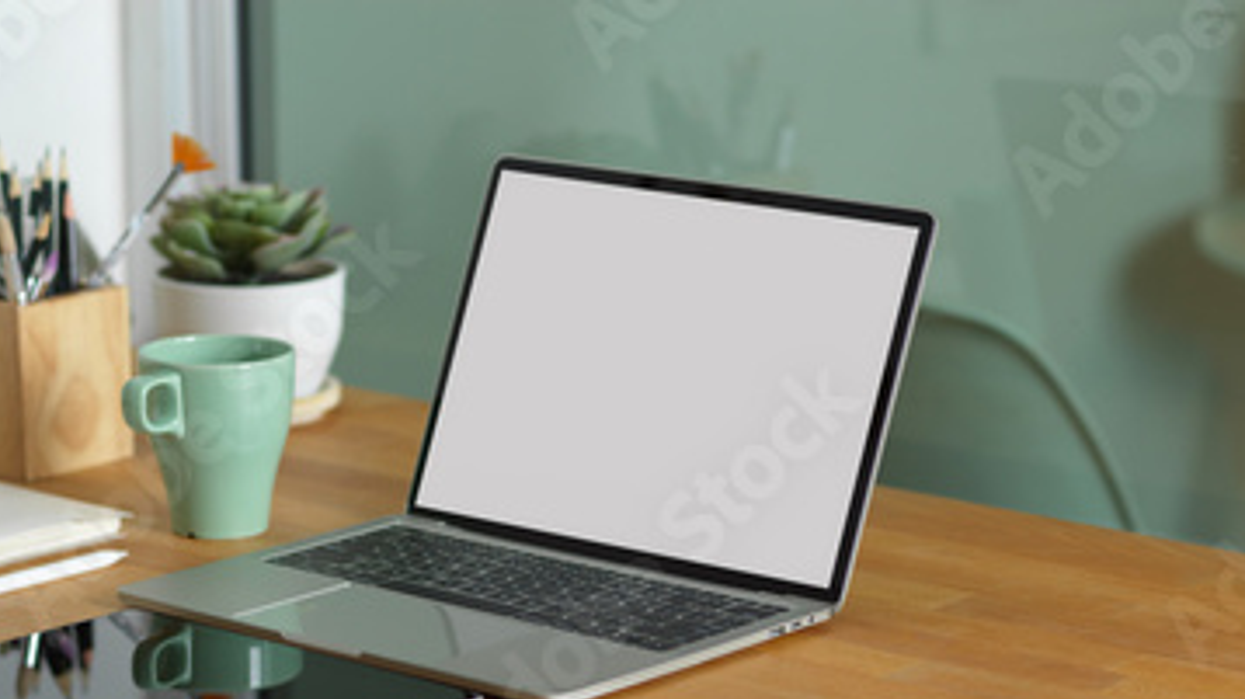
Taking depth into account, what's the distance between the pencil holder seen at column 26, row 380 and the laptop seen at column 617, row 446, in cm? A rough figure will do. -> Around 37 cm.
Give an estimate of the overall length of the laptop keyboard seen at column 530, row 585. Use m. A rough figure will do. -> Roughly 0.26 m.
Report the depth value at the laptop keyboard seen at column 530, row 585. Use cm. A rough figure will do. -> 193 cm.
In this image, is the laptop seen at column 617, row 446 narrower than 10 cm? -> No
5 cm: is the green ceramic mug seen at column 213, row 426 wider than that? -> Yes
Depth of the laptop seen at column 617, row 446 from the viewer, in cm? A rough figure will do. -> I'd say 199 cm.
